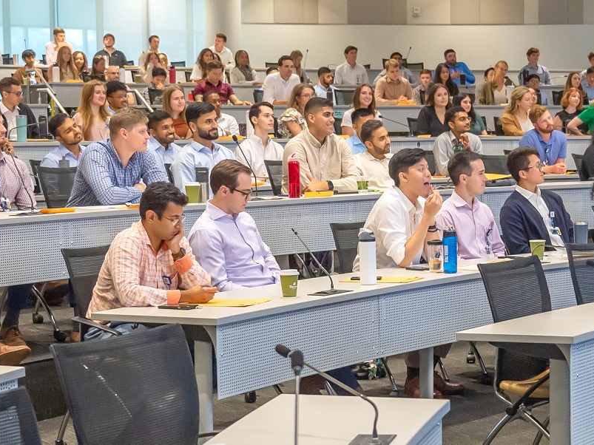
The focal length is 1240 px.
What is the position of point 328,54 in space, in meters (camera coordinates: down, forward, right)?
(-2.94, 21.81, 0.55)

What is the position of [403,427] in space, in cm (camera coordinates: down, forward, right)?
(48, 291, 25)

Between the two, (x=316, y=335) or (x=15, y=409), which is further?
(x=316, y=335)

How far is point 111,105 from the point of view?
27.2 feet

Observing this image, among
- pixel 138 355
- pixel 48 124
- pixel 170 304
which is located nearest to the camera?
pixel 138 355

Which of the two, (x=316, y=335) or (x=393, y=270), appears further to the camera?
(x=393, y=270)

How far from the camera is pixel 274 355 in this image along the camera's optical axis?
429 centimetres

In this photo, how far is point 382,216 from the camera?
5678 millimetres

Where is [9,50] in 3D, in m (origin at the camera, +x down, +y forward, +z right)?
(-2.94, 21.88, -4.87)

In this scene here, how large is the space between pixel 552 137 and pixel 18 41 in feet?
46.6

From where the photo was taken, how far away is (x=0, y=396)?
256cm

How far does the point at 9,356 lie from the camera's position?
5549 mm

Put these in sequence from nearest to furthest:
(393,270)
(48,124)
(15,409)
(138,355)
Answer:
1. (15,409)
2. (138,355)
3. (393,270)
4. (48,124)

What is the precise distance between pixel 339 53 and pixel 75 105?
8.94m

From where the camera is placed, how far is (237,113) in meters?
12.2

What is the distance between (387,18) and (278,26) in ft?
6.31

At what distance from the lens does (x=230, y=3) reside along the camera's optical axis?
1915cm

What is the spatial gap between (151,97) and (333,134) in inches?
173

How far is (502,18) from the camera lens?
2160 centimetres

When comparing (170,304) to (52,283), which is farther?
(52,283)

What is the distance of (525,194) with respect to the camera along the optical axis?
20.0 ft

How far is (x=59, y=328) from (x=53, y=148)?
91.0 inches

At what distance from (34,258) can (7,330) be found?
521mm
